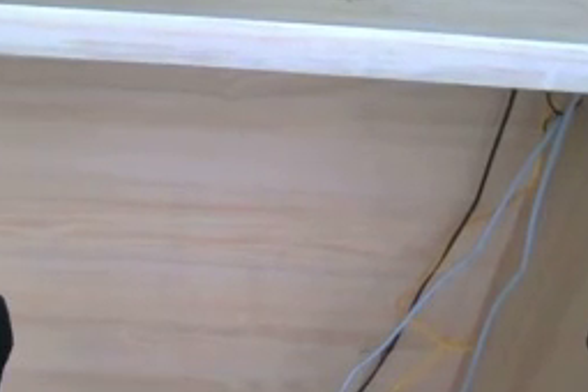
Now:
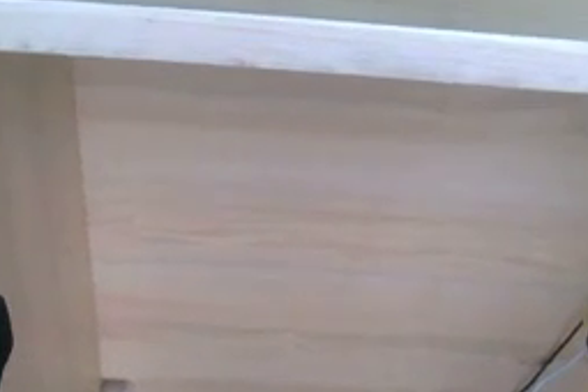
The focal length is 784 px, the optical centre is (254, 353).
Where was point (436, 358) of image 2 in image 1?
[276, 348]
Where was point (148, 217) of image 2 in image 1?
out of view
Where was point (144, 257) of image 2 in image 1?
out of view
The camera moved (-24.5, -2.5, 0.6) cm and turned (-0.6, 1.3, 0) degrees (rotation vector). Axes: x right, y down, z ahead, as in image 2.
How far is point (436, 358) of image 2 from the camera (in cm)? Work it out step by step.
In image 1: (276, 348)
Lens distortion: small
Corrected for the turn = (276, 348) rotated by (0.6, -1.3, 0) degrees = (258, 340)
Shift in x = 258 − 436 = -178 px
Pixels from centre = 258 − 254 = 4 px
Depth = (focal length × move right − pixels from centre × move ahead) ÷ shift = (784 × (-24.5) − 4 × 0.6) ÷ (-178) = (-19208 − 2.4) ÷ (-178) = -19210.4 ÷ (-178) = 107.9 cm
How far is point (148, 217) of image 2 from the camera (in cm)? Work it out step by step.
In image 1: out of view, so can't triangulate
Depth by eye ≈ 89.7 cm
